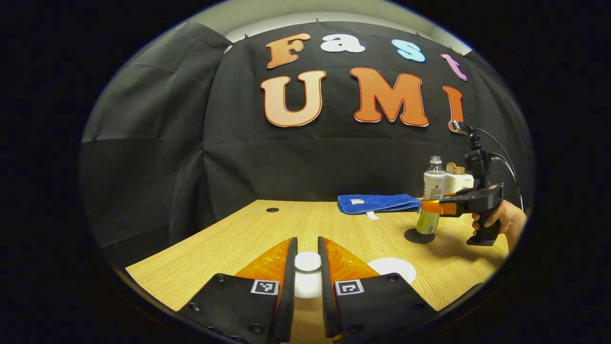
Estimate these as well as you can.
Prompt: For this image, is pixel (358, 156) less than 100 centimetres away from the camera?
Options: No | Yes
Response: Yes

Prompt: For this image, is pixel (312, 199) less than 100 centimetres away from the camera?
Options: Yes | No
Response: Yes

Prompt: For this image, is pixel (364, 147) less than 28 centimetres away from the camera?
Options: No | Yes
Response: No

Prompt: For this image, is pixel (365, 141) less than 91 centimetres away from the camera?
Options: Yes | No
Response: Yes

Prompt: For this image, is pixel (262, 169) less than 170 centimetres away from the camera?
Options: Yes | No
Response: Yes

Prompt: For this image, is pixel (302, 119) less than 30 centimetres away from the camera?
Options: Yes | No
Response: No

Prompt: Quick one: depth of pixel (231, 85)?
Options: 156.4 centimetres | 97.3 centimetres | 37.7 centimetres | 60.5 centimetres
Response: 60.5 centimetres

